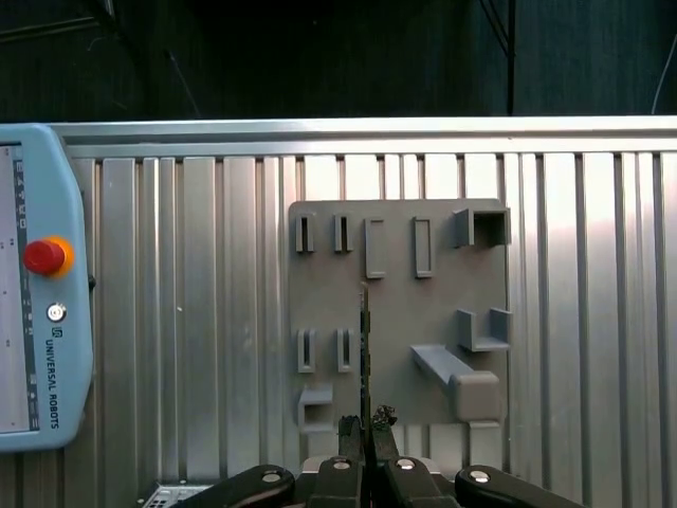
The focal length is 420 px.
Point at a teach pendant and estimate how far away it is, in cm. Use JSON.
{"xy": [33, 316], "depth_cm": 37.1}
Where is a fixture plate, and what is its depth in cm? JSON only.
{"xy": [397, 308], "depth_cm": 40.4}
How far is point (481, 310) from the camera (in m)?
0.404
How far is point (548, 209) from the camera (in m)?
0.413
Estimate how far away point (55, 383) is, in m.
0.371
